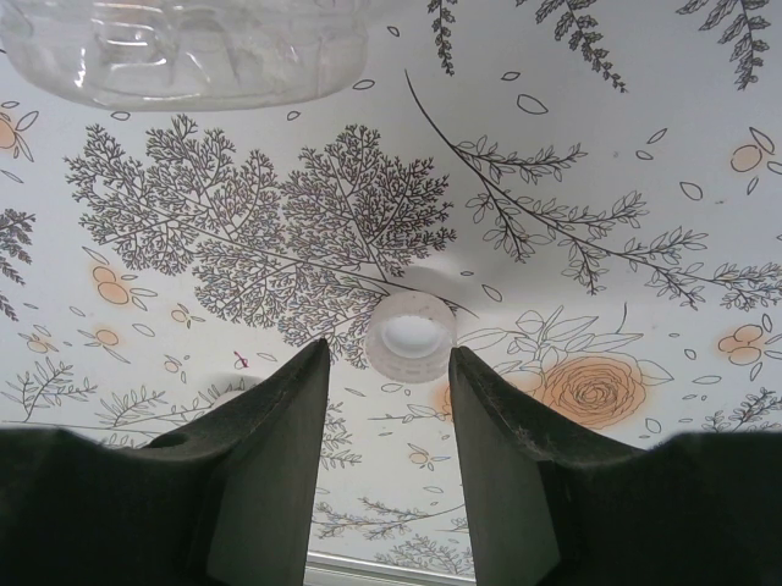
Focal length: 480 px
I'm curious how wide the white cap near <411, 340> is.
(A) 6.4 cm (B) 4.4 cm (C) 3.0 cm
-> C
